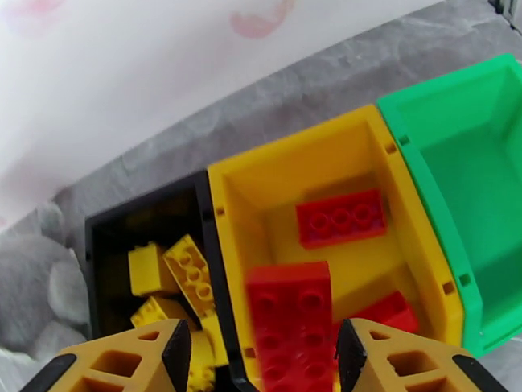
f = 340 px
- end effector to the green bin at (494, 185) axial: 13.5 centimetres
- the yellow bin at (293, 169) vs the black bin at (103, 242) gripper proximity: the yellow bin
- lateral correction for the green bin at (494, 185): right 18.7 centimetres
